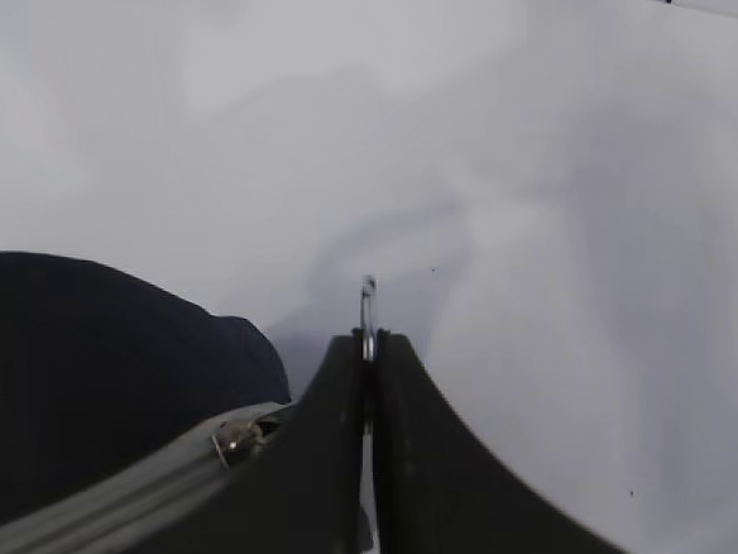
i need the depth for the spot at 680,87
A rough figure will do. Tell me briefly. The spot at 680,87 sits 34 cm from the camera.
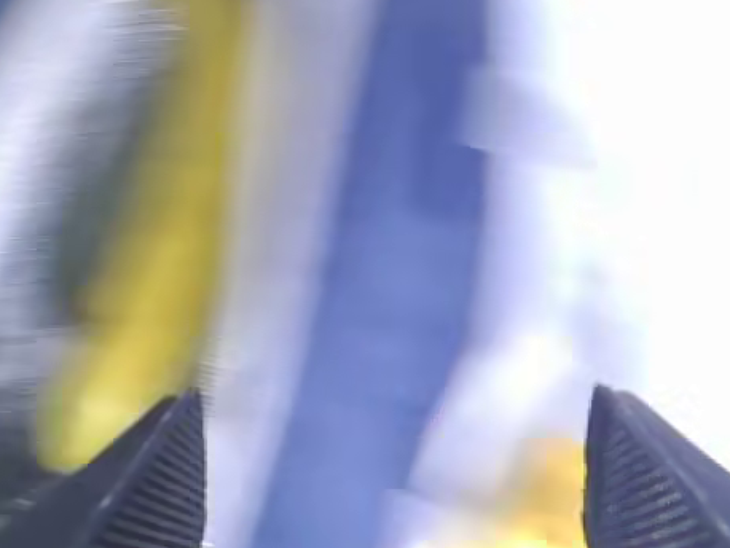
i need the depth for the spot at 652,297
A rough figure will do. Tell me briefly. The spot at 652,297 sits 29 cm from the camera.
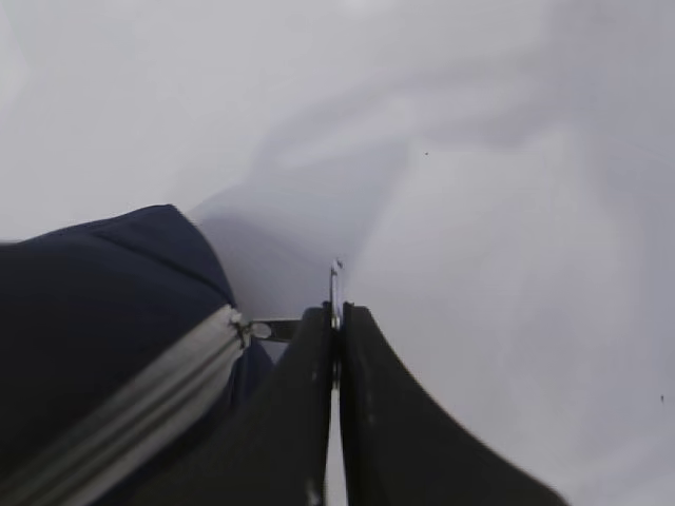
i need the depth for the spot at 408,334
A rough figure will do. Tell me briefly. The spot at 408,334 sits 24 cm from the camera.
